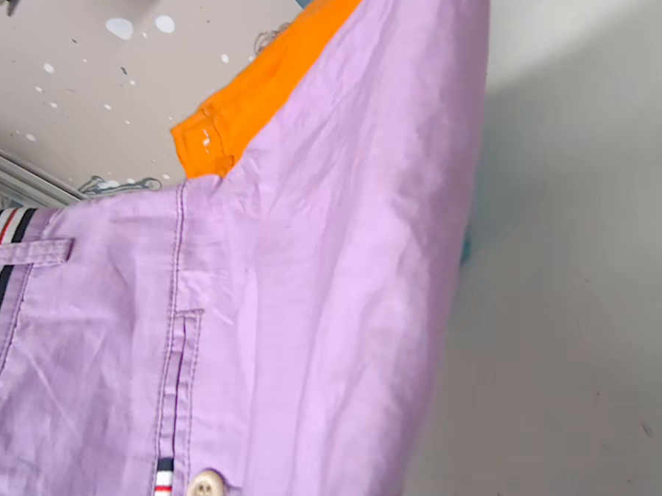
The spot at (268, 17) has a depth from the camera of 638 mm.
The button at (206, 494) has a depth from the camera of 162 mm.
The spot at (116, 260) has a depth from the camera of 213 mm.
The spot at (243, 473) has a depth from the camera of 157 mm.
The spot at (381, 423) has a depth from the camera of 83 mm.
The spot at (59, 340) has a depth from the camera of 199 mm.
